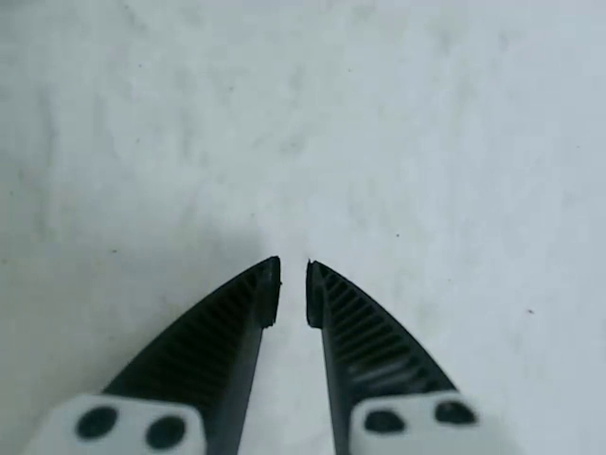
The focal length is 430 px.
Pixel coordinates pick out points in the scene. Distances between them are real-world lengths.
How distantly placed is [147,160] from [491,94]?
0.147 metres

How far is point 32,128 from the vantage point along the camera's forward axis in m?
0.139

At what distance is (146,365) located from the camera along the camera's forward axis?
9.1cm

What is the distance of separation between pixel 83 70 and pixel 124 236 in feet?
0.195

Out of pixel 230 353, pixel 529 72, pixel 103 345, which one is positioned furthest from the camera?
pixel 529 72

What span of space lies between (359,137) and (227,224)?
0.062 m

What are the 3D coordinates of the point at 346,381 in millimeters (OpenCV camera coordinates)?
(7, 32, 90)

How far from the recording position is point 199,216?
148 millimetres

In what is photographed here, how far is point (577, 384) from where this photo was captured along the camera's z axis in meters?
0.176

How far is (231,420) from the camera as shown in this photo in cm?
9.0

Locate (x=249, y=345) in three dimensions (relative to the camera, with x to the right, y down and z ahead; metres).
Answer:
(-0.015, 0.029, 0.107)

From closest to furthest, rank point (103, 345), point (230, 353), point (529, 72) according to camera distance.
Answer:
1. point (230, 353)
2. point (103, 345)
3. point (529, 72)

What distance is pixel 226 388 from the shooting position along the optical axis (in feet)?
0.288

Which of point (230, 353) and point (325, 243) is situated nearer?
point (230, 353)

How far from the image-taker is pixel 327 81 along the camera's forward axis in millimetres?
170

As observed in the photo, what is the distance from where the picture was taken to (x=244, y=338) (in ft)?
0.342

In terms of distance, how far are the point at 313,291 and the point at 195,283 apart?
4.4 centimetres

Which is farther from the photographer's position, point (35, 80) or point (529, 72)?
point (529, 72)

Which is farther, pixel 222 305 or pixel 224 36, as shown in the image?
pixel 224 36

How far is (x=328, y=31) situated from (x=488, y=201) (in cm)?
9.6

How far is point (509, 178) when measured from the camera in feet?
0.606

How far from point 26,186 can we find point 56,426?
0.309ft

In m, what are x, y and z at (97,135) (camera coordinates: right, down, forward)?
(-0.072, -0.031, 0.144)
